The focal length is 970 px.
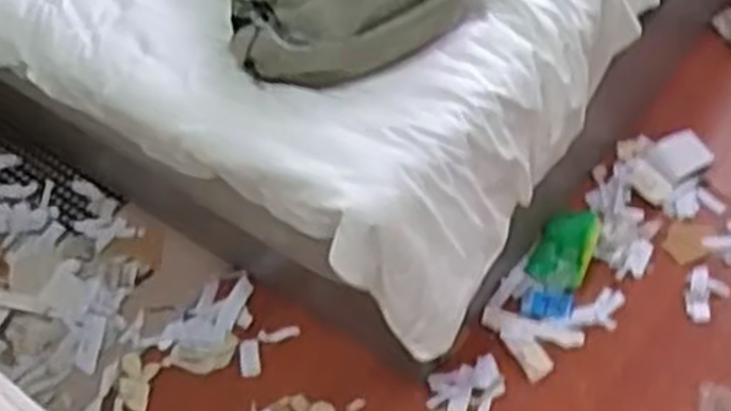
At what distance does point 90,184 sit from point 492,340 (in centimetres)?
87.6

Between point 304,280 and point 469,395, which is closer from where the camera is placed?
point 469,395

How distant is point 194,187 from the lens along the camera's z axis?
1.702 metres

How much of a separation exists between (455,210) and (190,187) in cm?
56.3

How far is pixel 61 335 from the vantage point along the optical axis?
169.1 cm

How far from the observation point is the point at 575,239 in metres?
1.645

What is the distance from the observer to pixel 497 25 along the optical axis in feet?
4.699

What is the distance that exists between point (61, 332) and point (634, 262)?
99.3 centimetres

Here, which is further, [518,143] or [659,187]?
[659,187]

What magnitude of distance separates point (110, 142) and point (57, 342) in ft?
1.195

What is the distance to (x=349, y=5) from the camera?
4.198 ft

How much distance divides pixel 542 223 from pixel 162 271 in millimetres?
692

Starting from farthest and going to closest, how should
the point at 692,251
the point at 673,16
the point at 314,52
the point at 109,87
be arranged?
the point at 673,16 > the point at 692,251 > the point at 109,87 > the point at 314,52

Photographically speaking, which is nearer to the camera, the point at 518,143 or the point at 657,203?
the point at 518,143

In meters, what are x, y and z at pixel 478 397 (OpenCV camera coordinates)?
(0.183, 0.309, 1.556)

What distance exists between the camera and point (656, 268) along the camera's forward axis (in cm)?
166.2

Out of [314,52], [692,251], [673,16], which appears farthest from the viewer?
[673,16]

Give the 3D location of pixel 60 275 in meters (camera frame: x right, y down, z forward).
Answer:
(-0.537, 0.123, 1.765)

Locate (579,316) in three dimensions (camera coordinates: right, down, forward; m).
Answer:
(0.366, 0.189, 1.630)

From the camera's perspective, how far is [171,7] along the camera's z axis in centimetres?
152.1

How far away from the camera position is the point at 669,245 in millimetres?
1680

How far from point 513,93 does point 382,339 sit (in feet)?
1.623

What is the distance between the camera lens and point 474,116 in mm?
1339
